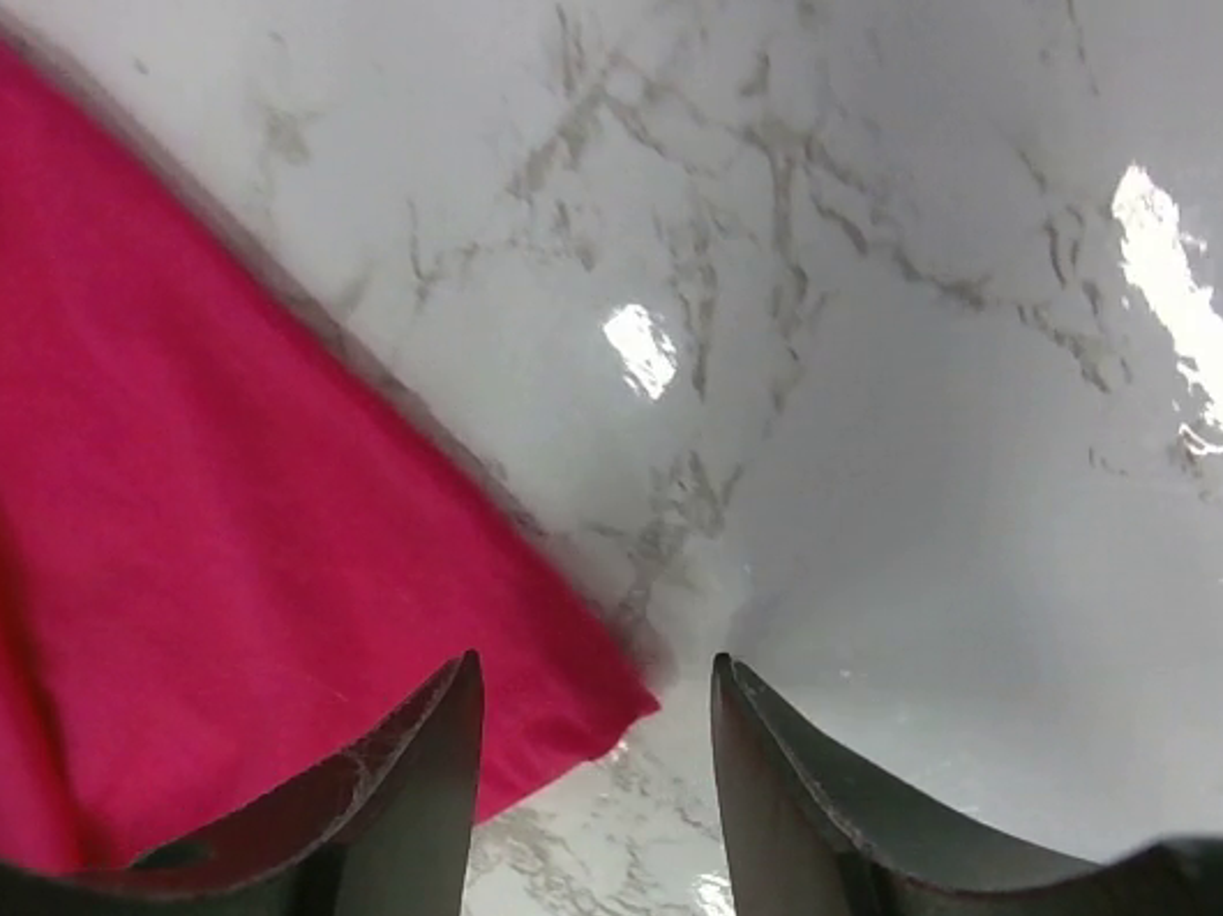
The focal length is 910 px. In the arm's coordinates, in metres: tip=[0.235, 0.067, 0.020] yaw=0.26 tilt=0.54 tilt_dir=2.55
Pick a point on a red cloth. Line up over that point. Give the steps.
Red cloth: at (171, 554)
Going straight down, the gripper lands at: (615, 649)
Error right in the picture ~ -0.092 m
Error up in the picture ~ 0.006 m
Picture right, in the arm's axes = (cos(yaw), sin(yaw)) = (cos(0.26), sin(0.26)) = (0.966, 0.257)
Picture up, in the arm's axes = (-sin(yaw), cos(yaw)) = (-0.257, 0.966)
Move = error right * picture right + error up * picture up = -0.092 * (0.966, 0.257) + 0.006 * (-0.257, 0.966) = (-0.090, -0.018) m
Goal = tip + move = (0.235, 0.067) + (-0.090, -0.018) = (0.145, 0.049) m
Length of the move = sqrt((-0.090)**2 + (-0.018)**2) = 0.092 m
Lined up before moving (within 0.02 m)? 0.092 >= 0.02, so no
